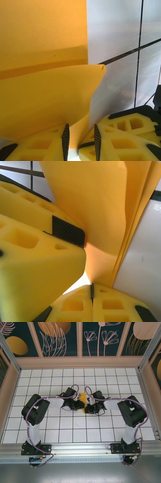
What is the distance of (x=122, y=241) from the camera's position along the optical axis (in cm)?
6.6

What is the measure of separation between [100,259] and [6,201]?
0.06 metres

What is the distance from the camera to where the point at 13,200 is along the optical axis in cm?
7.2

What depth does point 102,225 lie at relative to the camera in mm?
72

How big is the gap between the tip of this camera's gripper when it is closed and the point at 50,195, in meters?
0.08

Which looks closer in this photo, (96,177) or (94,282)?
(96,177)

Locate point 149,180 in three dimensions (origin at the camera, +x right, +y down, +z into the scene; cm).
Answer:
(2.9, -2.6, 5.4)

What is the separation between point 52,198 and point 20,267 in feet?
0.26

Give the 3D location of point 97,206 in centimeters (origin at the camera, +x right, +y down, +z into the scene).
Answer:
(0.9, -1.8, 7.0)

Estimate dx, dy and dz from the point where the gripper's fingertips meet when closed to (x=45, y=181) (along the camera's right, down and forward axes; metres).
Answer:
(-0.037, -0.084, 0.017)

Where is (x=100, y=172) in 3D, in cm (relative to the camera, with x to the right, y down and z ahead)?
(0.9, -3.2, 6.2)

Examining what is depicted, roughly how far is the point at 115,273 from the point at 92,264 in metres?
0.02

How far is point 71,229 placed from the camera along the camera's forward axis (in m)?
0.08

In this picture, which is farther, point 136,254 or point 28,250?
point 136,254

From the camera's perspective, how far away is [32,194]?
87 mm

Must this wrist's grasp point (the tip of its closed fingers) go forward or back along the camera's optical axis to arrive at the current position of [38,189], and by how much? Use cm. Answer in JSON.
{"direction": "forward", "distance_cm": 2.6}

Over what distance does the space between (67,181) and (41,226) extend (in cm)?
3.1

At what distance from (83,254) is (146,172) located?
44 millimetres

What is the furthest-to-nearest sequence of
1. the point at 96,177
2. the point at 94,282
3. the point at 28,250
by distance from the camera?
the point at 94,282, the point at 96,177, the point at 28,250

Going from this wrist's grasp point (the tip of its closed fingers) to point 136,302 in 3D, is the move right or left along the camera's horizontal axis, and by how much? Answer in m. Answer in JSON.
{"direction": "right", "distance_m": 0.019}

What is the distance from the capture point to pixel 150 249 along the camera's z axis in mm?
60

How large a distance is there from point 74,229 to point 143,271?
4.5 centimetres

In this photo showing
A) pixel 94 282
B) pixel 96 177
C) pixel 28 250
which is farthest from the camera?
pixel 94 282

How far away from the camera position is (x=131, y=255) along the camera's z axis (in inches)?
2.67

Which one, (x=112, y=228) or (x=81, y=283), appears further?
(x=81, y=283)

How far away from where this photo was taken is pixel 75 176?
74 millimetres

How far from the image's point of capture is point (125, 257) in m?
0.07
